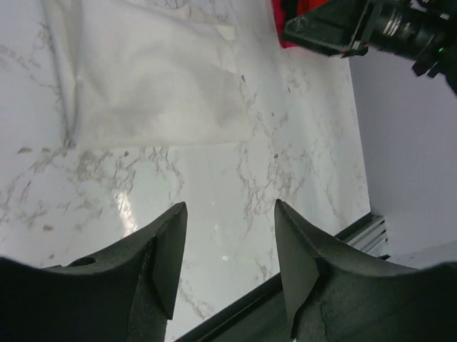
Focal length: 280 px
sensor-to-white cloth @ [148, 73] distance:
0.371 meters
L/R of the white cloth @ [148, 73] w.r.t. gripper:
left
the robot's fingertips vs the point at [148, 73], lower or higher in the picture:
lower
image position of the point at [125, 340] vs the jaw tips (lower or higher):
lower
